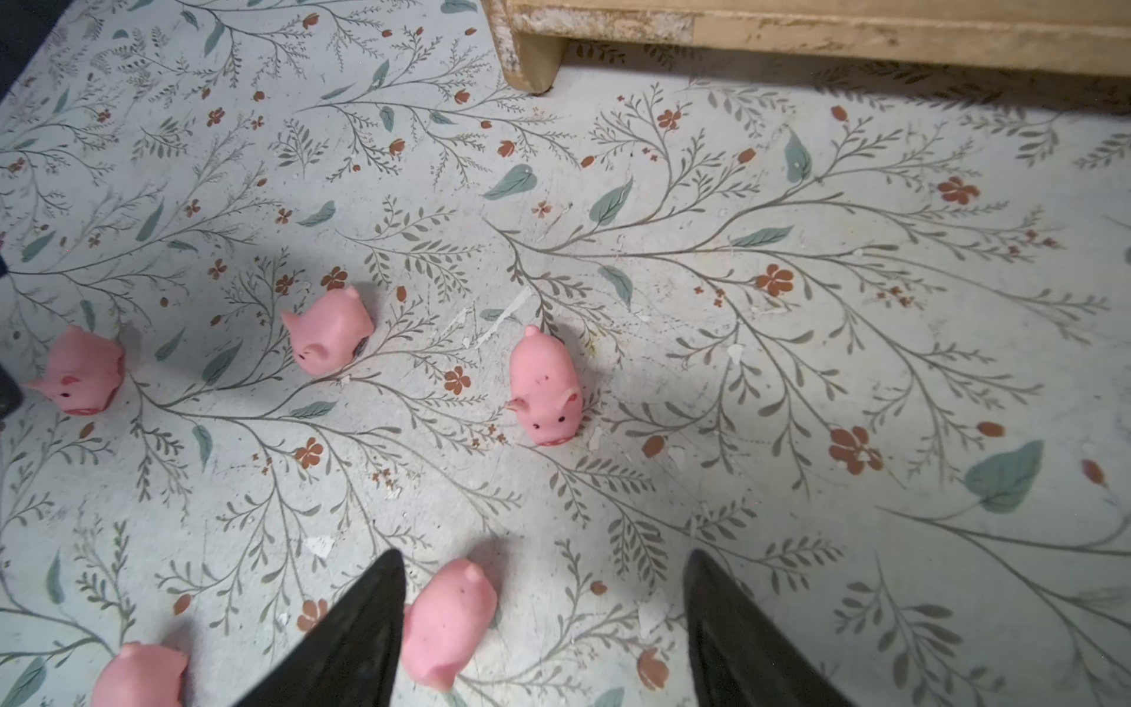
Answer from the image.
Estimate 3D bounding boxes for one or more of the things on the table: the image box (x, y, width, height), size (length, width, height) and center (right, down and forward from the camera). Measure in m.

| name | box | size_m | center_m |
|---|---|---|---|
| pink pig toy | [505, 325, 78, 121] | [0.047, 0.029, 0.027] | [-0.008, 0.015, 0.183] |
| pink pig toy | [282, 286, 93, 90] | [0.042, 0.030, 0.026] | [-0.122, -0.009, 0.209] |

